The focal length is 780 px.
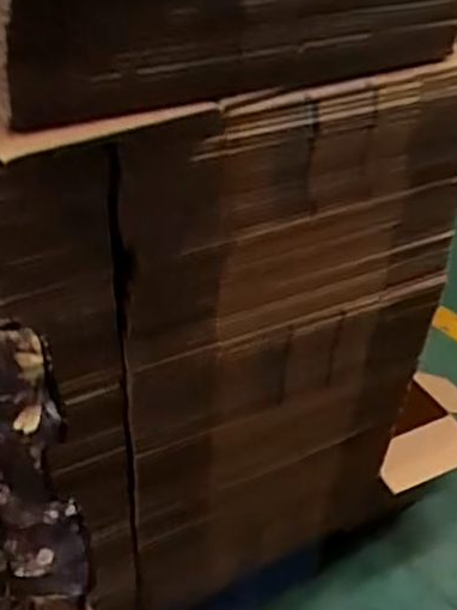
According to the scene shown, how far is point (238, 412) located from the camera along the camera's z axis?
1.125 metres

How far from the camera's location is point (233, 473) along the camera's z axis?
1.206m

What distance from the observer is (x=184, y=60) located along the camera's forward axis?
0.829 m

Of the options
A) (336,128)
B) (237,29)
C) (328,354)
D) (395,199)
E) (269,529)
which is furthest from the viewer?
(269,529)

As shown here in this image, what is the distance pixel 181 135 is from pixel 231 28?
0.376 feet

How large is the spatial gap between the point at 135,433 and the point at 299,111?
462 mm

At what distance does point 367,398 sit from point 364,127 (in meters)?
0.484

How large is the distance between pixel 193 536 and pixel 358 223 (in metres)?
0.593

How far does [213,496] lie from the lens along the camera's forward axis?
121.0cm

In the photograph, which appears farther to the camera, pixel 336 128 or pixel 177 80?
pixel 336 128

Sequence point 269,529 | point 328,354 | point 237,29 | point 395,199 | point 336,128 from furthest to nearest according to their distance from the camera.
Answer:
point 269,529 → point 328,354 → point 395,199 → point 336,128 → point 237,29

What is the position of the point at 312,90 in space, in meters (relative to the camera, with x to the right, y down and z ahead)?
(0.097, -0.233, 0.909)

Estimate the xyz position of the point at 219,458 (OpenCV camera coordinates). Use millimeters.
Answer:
(-13, 232, 1161)

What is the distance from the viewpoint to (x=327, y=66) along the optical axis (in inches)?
35.98

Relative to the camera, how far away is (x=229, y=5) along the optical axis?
2.697 ft

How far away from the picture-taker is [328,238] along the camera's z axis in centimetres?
102.9

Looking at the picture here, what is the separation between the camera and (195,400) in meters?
1.071

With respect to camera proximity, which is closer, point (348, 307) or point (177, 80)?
point (177, 80)

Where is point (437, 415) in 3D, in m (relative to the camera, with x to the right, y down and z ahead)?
(0.452, 0.238, 1.640)

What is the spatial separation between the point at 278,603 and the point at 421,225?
854 millimetres

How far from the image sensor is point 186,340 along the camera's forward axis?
1016 mm

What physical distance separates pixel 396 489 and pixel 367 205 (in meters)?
0.701

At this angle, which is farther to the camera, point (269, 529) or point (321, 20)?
point (269, 529)
